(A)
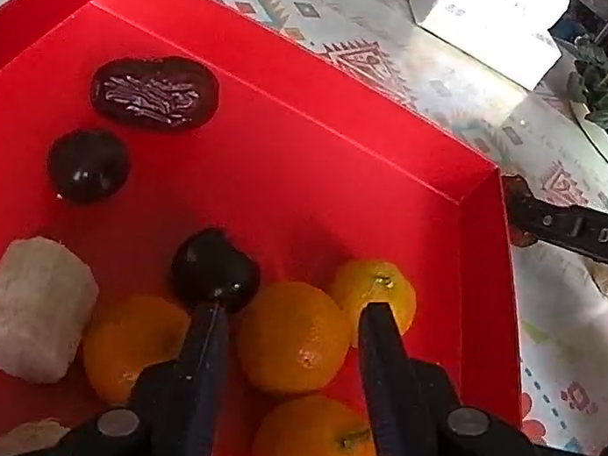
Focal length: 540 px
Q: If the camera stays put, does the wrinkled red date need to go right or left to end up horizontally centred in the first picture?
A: right
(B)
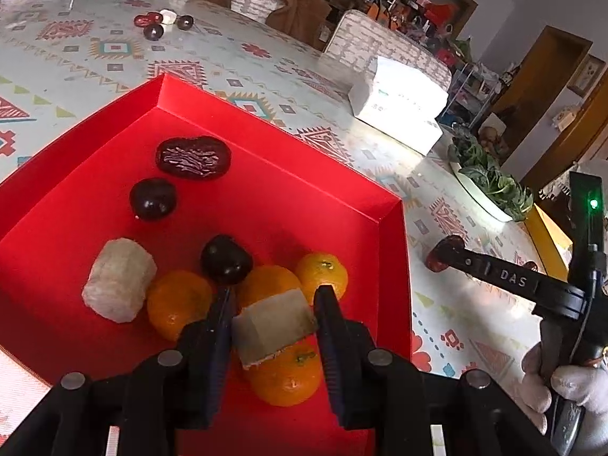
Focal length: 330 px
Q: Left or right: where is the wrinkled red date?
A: left
